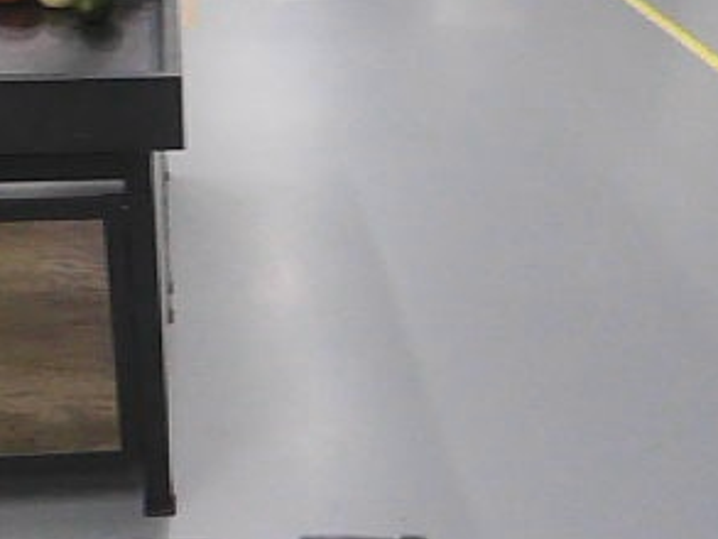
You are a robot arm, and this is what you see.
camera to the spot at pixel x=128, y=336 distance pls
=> The spot at pixel x=128, y=336 has a depth from the camera of 164.8 centimeters.
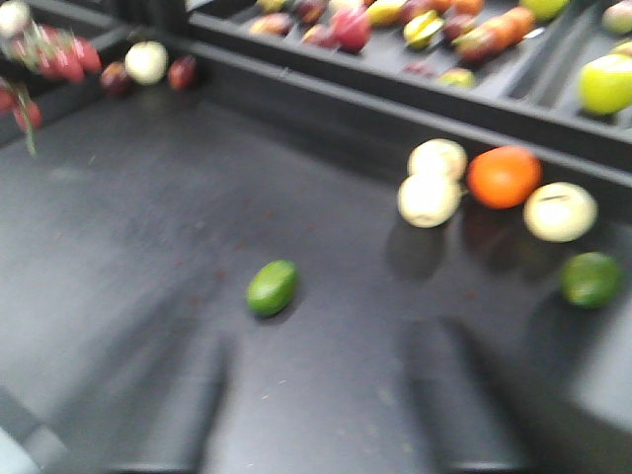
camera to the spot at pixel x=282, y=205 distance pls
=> The spot at pixel x=282, y=205 has a depth from the camera of 77.4 centimeters.
